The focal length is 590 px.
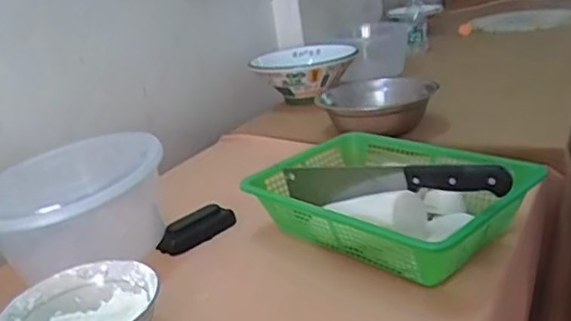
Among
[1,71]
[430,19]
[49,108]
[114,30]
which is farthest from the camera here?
[430,19]

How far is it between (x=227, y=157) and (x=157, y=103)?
242 millimetres

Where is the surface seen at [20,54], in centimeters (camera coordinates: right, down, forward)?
(-39.4, -15.7, 87.0)

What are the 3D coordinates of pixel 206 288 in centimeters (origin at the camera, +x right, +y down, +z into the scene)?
(-9.0, 14.4, 66.0)

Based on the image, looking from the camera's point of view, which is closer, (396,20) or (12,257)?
(12,257)

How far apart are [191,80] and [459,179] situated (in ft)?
2.424

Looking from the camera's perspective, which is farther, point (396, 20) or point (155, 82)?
point (396, 20)

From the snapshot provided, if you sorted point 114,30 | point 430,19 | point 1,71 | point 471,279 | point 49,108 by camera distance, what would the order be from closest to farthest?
point 471,279, point 1,71, point 49,108, point 114,30, point 430,19

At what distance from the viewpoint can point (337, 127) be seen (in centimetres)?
104.7

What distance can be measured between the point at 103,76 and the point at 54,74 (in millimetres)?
101

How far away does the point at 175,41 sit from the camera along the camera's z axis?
1.164 metres

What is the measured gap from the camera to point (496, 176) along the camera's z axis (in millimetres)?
561

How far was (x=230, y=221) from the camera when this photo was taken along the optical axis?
815 mm

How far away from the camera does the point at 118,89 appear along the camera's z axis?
1.064 meters

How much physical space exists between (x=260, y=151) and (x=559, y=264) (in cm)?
51.0

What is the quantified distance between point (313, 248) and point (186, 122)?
1.885 feet

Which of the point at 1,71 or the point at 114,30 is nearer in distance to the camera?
the point at 1,71

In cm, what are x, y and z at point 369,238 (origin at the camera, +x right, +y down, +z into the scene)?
(8.8, 8.2, 61.2)

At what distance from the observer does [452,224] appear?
2.251 ft

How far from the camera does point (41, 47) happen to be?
2.969 ft

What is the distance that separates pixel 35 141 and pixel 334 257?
504 millimetres

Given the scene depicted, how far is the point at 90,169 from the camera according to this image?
2.479 ft

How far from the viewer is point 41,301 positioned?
586mm
